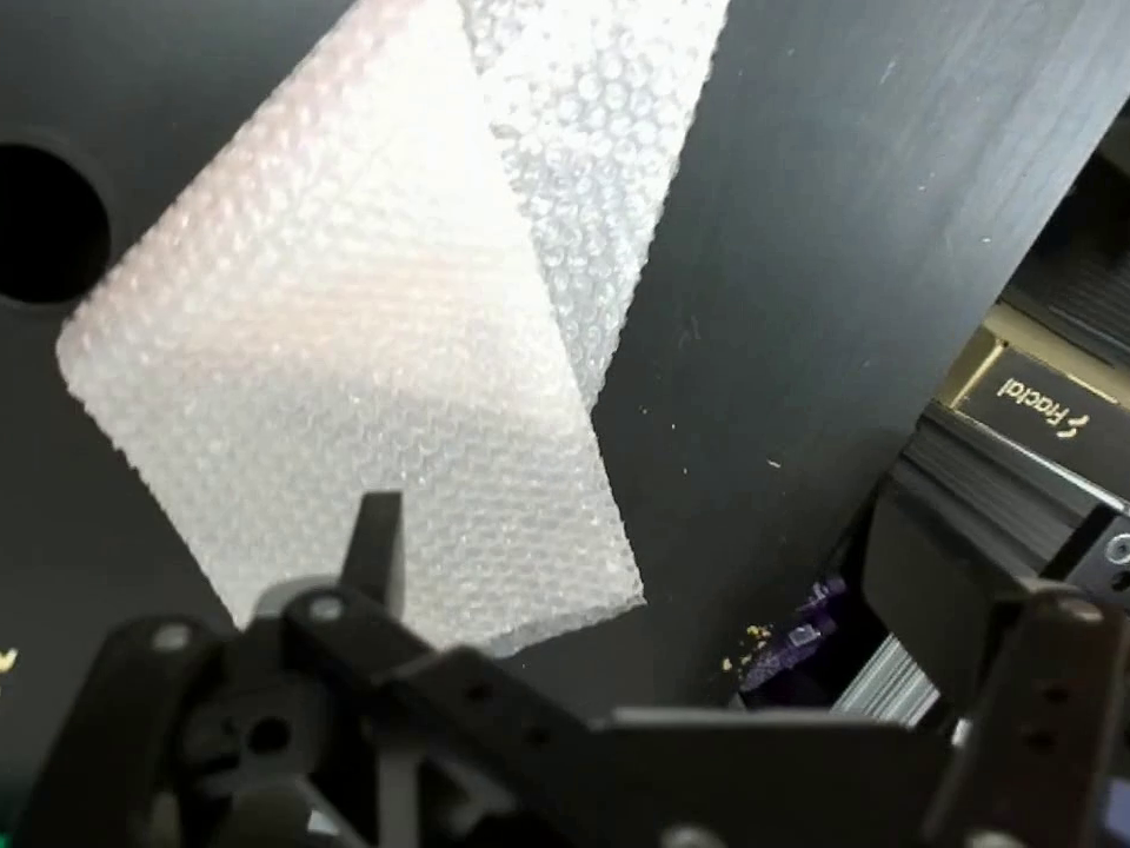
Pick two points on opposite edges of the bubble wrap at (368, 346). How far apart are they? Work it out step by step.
Real size ~ 21.6 cm
Edges: (104, 430), (546, 290)
Apparent size = sqrt((546 - 104)**2 + (430 - 290)**2) = 464 px
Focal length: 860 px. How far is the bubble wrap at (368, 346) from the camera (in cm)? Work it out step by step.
Depth = focal length * real size / apparent size = 860 * 21.6 / 464 = 40.0 cm
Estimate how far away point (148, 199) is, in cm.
38.2
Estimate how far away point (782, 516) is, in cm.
46.5
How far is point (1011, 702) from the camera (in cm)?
9.0
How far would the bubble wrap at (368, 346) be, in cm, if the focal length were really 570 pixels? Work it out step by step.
Depth = focal length * real size / apparent size = 570 * 21.6 / 464 = 26.5 cm
